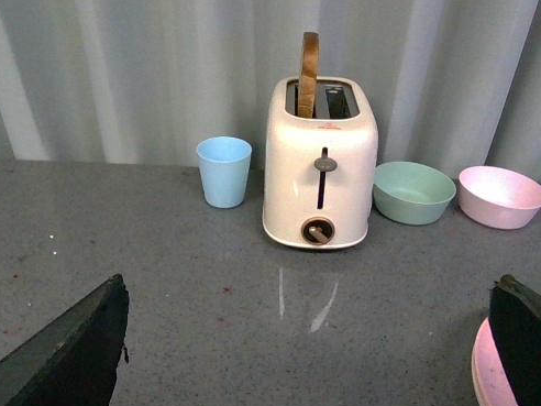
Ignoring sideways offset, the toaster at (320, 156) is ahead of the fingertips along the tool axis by 36.0 centimetres.
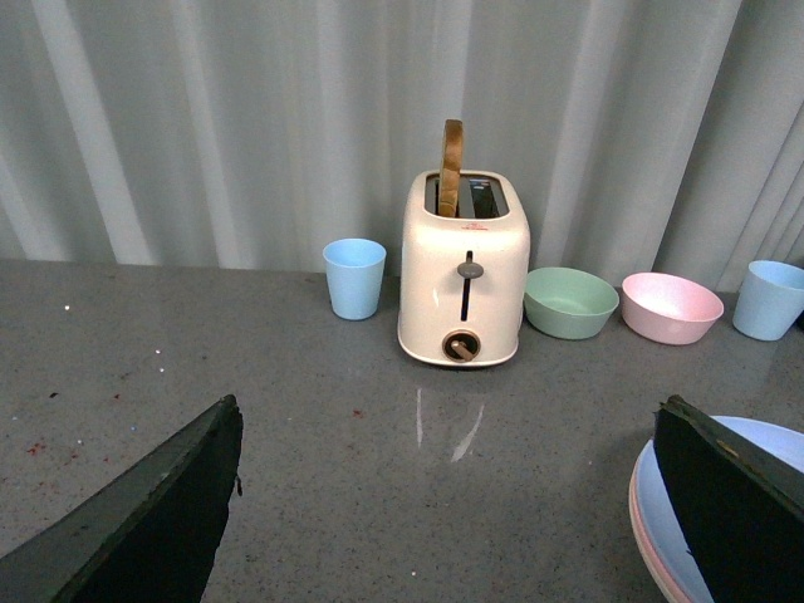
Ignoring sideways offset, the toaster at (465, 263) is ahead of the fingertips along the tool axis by 35.4 centimetres.
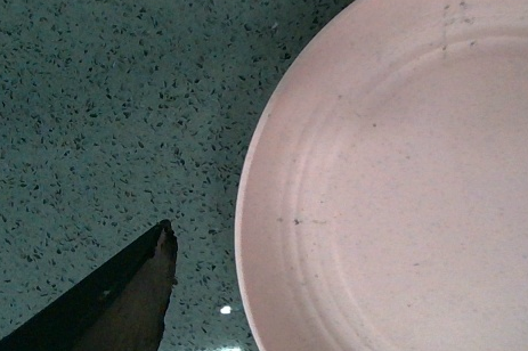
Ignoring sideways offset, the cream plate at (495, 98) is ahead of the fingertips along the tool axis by 10.1 centimetres.
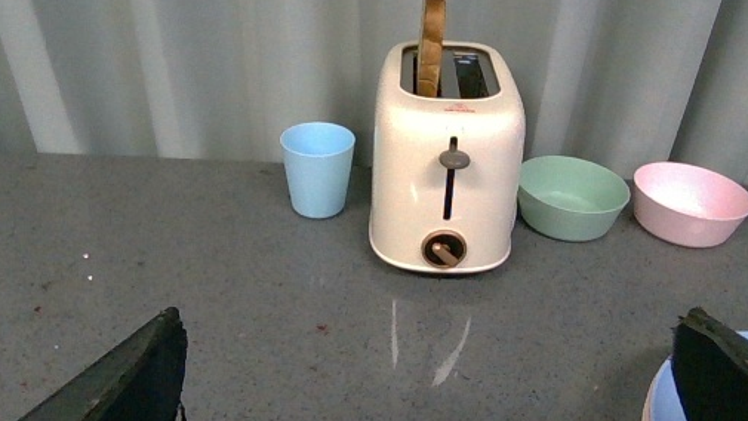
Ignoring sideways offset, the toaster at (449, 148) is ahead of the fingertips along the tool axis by 35.9 centimetres.
